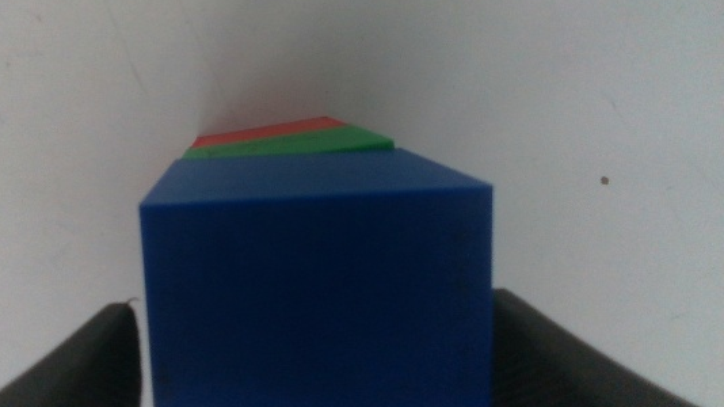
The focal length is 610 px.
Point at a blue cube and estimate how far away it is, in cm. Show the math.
Position in the image: (317, 293)
Opposite edges: (144, 272), (490, 272)
Apparent size = 490 - 144 = 346 px
Actual size: about 5.0 cm
Depth = focal length * actual size / apparent size = 610 * 5.0 / 346 = 8.8 cm
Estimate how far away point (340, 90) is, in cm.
22.8
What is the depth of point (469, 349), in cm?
9.4
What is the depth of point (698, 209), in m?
0.241
